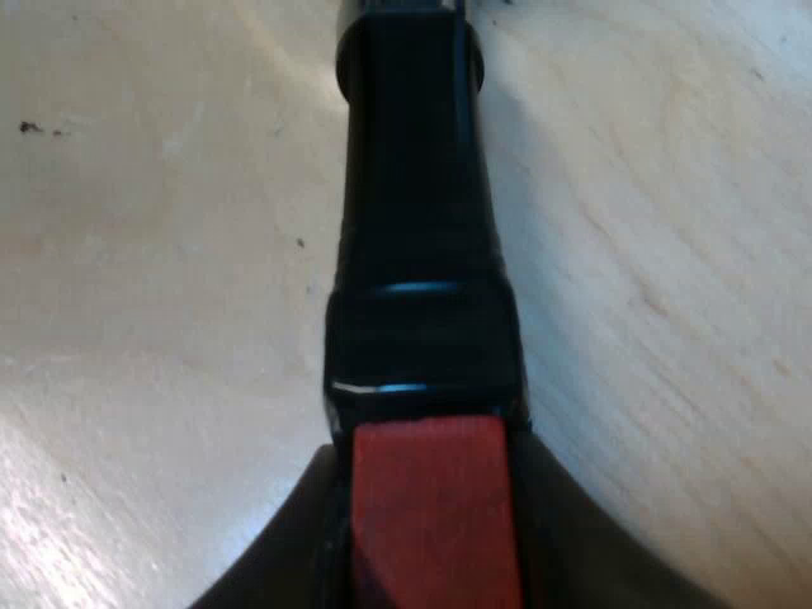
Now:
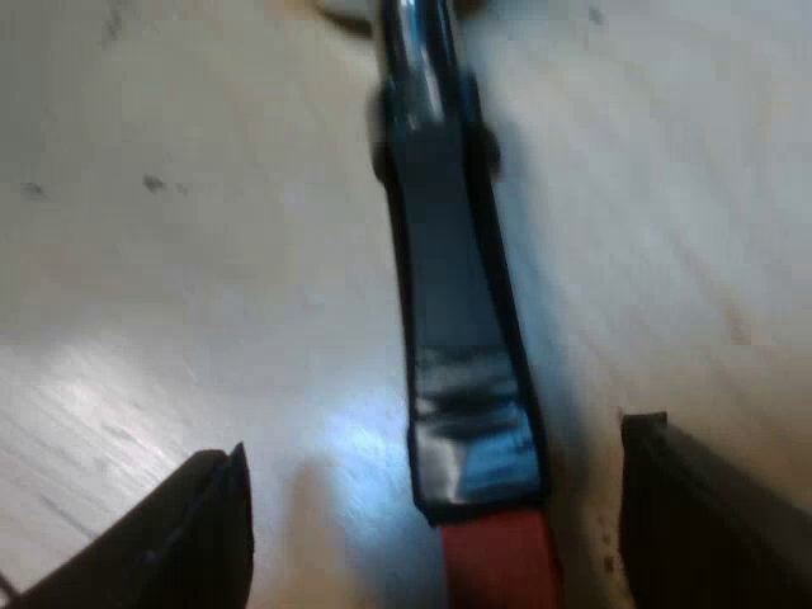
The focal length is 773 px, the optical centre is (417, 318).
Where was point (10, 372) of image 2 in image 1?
out of view
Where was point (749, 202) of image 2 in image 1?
[659, 174]
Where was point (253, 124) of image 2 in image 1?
[143, 74]
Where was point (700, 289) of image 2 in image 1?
[611, 258]
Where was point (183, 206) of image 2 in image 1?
[57, 150]
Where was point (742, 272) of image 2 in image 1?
[653, 242]
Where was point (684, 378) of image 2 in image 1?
[594, 348]
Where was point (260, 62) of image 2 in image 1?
[157, 16]
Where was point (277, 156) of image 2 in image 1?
[166, 106]
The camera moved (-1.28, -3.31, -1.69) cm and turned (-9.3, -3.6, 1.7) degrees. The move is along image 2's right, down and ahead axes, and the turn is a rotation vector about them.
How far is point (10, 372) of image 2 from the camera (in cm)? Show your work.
Same point in image 1: out of view, so can't triangulate
Depth ≈ 17.1 cm
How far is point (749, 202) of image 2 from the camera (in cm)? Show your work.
Same point in image 1: (659, 174)
Lens distortion: small
With the camera's turn undone = (659, 174) rotated by (9.3, 3.6, -1.7) degrees = (720, 25)
Disparity in y = 25 − 202 = -177 px
Pixels from centre = 25 − 318 = -293 px
Depth = (focal length × move down − pixels from centre × move ahead) ÷ disparity = (773 × (-3.31) − (-293) × (-1.69)) ÷ (-177) = (-2558.63 − 495.17) ÷ (-177) = -3053.8 ÷ (-177) = 17.3 cm
